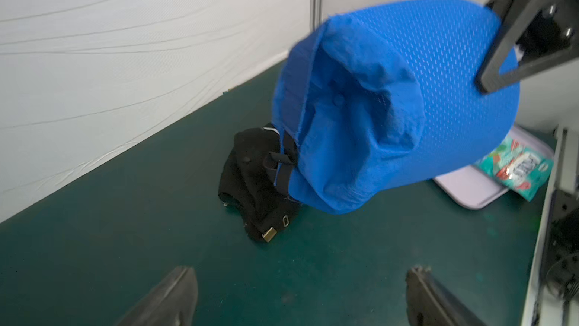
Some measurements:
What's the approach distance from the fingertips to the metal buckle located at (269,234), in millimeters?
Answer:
232 mm
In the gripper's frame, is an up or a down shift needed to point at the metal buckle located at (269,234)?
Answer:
down
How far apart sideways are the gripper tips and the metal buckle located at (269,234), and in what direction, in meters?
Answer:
0.049 m left
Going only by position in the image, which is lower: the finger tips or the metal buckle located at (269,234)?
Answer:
the finger tips
